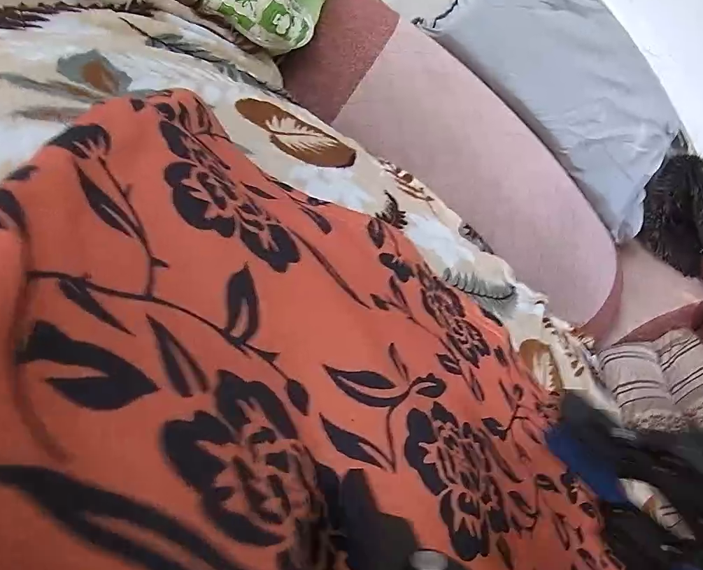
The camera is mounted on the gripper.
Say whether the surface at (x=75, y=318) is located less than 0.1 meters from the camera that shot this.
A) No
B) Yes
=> B
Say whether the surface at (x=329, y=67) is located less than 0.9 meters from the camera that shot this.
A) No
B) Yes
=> B
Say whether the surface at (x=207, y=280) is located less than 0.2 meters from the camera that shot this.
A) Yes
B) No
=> A
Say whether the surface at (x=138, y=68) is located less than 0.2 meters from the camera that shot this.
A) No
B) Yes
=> A
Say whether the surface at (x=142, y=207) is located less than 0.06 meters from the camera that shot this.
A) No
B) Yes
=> A
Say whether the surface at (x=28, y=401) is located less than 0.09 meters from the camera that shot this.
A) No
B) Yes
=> B
